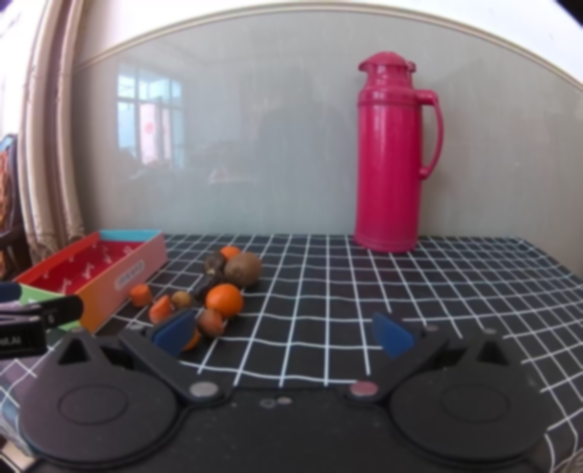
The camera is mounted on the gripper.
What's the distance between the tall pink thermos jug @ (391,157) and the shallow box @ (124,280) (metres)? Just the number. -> 0.468
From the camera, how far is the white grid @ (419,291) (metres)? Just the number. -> 0.344
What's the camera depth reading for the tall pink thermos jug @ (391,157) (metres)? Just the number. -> 0.430
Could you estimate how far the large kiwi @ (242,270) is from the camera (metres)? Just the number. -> 0.352
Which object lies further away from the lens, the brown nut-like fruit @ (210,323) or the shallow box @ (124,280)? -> shallow box
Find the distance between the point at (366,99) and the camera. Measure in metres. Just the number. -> 0.420
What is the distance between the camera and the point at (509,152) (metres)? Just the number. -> 0.473
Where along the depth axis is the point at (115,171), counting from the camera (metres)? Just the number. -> 0.614
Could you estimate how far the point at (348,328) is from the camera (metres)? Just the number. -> 0.281
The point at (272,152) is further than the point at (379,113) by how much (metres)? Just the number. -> 0.148
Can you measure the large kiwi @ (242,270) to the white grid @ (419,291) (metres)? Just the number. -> 0.246
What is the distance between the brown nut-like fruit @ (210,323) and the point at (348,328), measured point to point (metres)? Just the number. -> 0.146
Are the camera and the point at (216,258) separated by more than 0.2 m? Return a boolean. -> True
